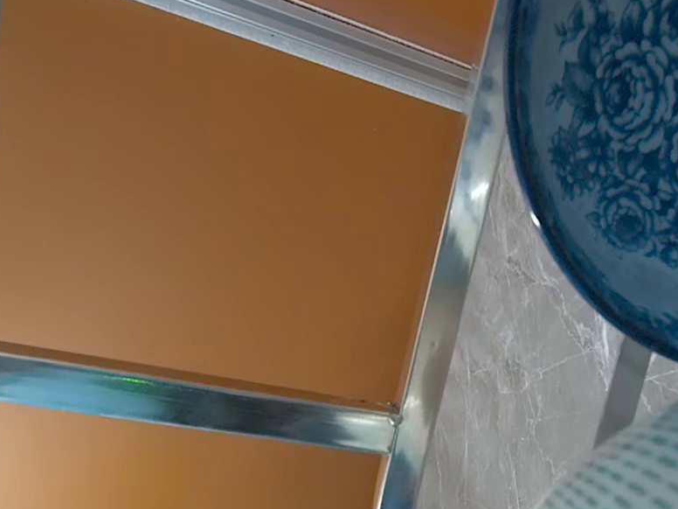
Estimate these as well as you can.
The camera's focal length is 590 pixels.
Could you estimate how far point (61, 271) is from the camera (centimeters)?
Answer: 72.2
How long would a straight line from point (61, 271) to point (365, 111) be (centimeters)?
Answer: 37.3
Depth check: which is nearer the camera, point (419, 374) or point (259, 203)?
Answer: point (419, 374)
